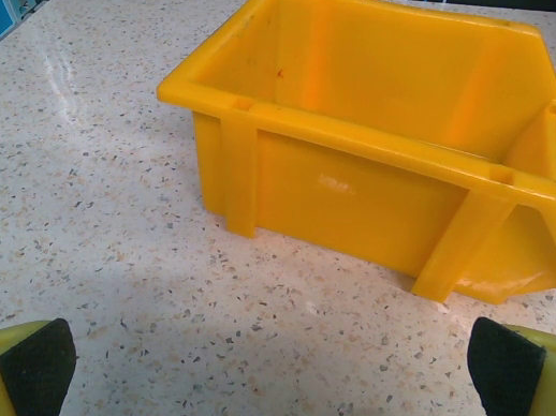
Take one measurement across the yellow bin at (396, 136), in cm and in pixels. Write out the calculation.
Physical span ~ 12.8 cm
Edge pixels: (368, 260), (414, 7)
Span in pixels = sqrt((414 - 368)**2 + (260 - 7)**2) = 257 px
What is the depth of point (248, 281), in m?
0.190
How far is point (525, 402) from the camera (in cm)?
7.4
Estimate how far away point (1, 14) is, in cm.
41.5
